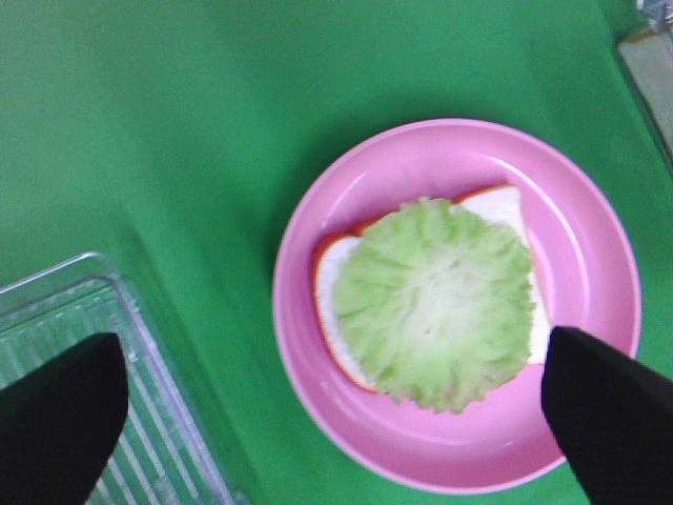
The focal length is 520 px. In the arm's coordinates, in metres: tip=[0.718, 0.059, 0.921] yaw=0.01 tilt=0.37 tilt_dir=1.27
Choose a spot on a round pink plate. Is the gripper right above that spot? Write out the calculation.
Round pink plate: pixel (496, 446)
Where the gripper would land: (292, 283)
Gap right in the image ≈ 0.121 m
Gap up in the image ≈ -0.095 m
Image right, in the arm's axes = (cos(yaw), sin(yaw)) = (cos(0.01), sin(0.01)) = (1.000, 0.010)
Image up, in the arm's axes = (-sin(yaw), cos(yaw)) = (-0.010, 1.000)
Move = gap right × image right + gap up × image up = 0.121 × (1.000, 0.010) + (-0.095) × (-0.010, 1.000) = (0.122, -0.094) m
Goal = tip + move = (0.718, 0.059) + (0.122, -0.094) = (0.840, -0.035) m
Distance to move = √(0.122² + (-0.094)²) = 0.154 m
Lined up (within 0.02 m)? 0.154 ≥ 0.02, so no
